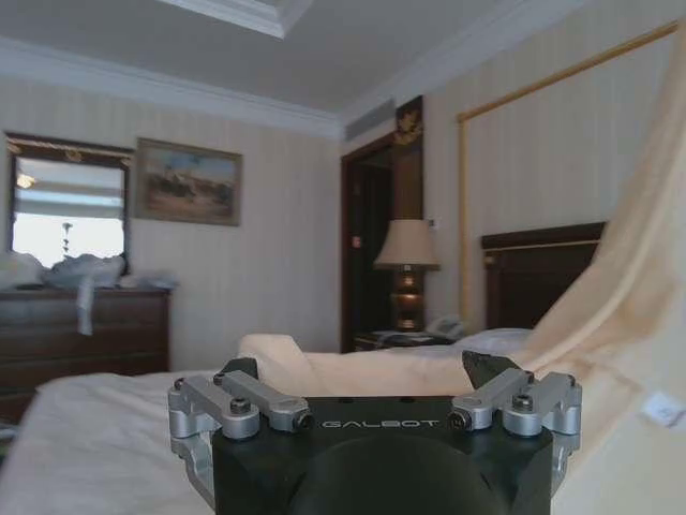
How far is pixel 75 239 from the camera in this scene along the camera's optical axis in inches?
113.96

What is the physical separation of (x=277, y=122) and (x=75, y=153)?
5.251ft

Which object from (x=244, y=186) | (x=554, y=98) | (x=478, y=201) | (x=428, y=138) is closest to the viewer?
(x=554, y=98)

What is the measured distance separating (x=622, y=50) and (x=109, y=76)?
3.233m

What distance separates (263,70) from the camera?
316.6 cm

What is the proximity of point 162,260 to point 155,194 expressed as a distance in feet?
1.637

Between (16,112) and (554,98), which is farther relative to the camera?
(16,112)

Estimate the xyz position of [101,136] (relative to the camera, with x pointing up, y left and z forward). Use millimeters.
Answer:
(914, 1768, 3036)

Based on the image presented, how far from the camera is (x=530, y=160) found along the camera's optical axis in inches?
90.06

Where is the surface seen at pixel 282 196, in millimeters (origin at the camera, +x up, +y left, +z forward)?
(587, 558, 3756)

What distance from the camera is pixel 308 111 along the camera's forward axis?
12.769 ft

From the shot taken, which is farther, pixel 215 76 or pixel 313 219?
pixel 313 219

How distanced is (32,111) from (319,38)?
199.9cm

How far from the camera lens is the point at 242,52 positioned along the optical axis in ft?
9.537

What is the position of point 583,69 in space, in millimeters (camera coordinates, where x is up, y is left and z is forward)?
(944, -1160, 2042)

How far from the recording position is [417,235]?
2.699 m

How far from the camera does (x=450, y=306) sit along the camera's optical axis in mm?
2772

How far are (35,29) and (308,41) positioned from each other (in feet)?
5.557

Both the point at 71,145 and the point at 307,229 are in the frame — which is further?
the point at 307,229

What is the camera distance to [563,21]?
214.5 cm

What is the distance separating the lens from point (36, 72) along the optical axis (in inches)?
112.23

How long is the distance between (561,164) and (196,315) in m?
2.731

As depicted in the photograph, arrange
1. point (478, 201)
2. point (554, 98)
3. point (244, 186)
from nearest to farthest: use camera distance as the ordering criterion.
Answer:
1. point (554, 98)
2. point (478, 201)
3. point (244, 186)
